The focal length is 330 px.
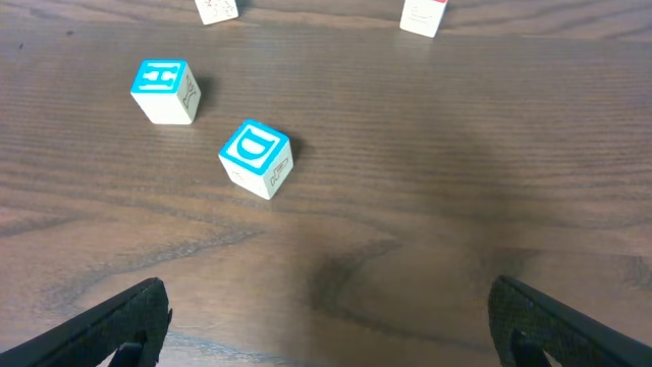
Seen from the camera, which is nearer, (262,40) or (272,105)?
(272,105)

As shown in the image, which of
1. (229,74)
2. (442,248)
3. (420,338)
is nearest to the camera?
(420,338)

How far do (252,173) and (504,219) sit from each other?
145 millimetres

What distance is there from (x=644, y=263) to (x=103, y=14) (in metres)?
0.423

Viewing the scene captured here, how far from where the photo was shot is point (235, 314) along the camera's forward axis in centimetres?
16.9

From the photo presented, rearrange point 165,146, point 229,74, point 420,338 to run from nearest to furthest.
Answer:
1. point 420,338
2. point 165,146
3. point 229,74

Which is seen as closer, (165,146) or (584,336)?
(584,336)

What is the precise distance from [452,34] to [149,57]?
242 mm

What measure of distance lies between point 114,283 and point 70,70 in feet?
0.593

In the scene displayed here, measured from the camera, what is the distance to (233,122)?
8.92 inches

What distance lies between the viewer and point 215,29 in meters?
0.273

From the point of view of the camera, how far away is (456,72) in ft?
0.798

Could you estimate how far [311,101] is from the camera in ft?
0.767

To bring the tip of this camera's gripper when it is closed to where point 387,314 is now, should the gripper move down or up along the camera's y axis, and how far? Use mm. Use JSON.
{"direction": "down", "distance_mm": 32}

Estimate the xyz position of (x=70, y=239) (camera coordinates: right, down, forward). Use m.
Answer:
(-0.146, 0.033, 0.190)

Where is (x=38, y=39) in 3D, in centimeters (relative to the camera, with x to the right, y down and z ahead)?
(-23.6, -11.8, 27.1)

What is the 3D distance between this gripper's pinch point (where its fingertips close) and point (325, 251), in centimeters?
8.8

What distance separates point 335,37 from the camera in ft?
0.867

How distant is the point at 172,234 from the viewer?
0.190 m

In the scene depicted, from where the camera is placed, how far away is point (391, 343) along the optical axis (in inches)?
6.34

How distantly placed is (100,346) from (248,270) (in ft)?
0.365

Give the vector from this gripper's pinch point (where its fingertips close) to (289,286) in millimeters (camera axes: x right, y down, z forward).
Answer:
(-17, 21, 80)

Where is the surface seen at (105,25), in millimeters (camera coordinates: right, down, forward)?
(-185, -132, 278)

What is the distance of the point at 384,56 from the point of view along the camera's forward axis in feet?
0.830

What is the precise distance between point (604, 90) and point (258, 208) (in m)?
0.254

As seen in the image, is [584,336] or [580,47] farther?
[580,47]

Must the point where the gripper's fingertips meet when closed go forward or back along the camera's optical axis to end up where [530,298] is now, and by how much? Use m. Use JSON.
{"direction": "back", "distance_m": 0.017}
